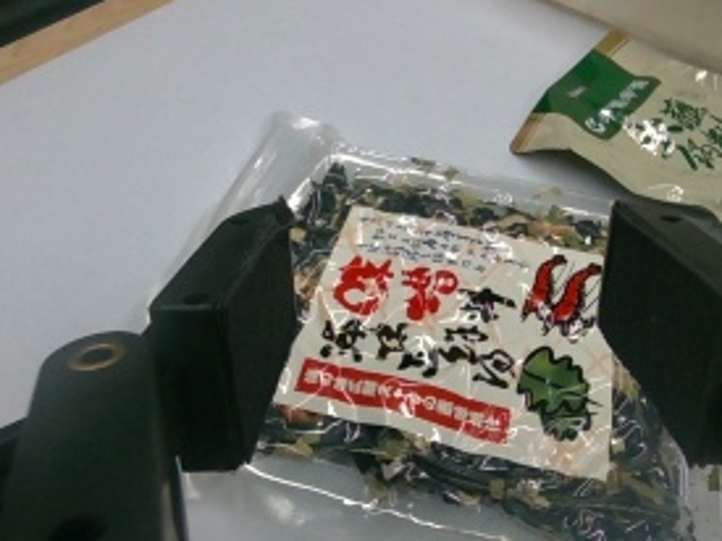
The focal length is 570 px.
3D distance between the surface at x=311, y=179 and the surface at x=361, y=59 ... 12.0 cm
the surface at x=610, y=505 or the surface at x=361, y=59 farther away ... The surface at x=361, y=59
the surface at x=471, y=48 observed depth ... 35.7 cm
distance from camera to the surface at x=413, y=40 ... 36.6 cm
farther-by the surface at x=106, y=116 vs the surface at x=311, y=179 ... 5.7 cm
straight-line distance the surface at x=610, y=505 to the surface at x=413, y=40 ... 29.7 cm
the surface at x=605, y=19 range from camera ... 35.8 cm
